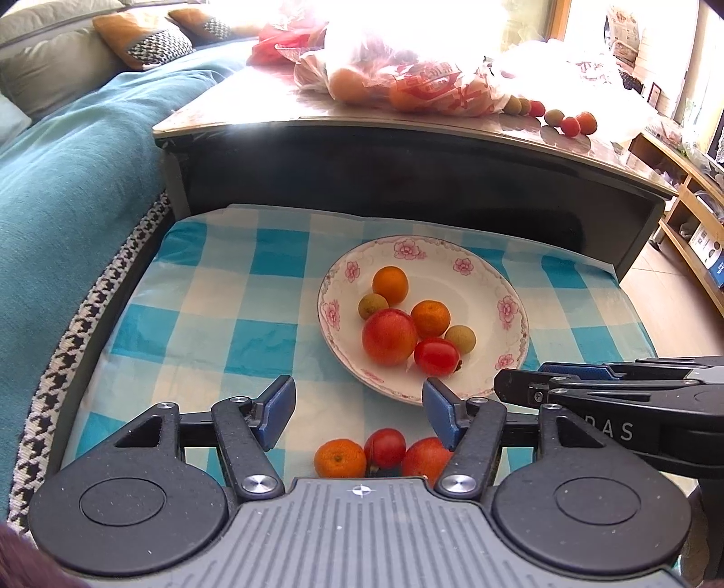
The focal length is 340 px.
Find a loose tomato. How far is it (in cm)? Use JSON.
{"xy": [385, 447], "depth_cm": 21.1}
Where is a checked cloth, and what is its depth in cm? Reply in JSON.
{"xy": [217, 316], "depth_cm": 29.0}
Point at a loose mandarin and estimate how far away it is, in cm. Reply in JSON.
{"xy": [340, 458], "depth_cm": 20.1}
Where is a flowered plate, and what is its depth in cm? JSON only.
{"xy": [492, 271], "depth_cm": 31.9}
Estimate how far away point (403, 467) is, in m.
0.202
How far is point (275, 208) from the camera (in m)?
0.338
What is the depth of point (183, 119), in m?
0.263
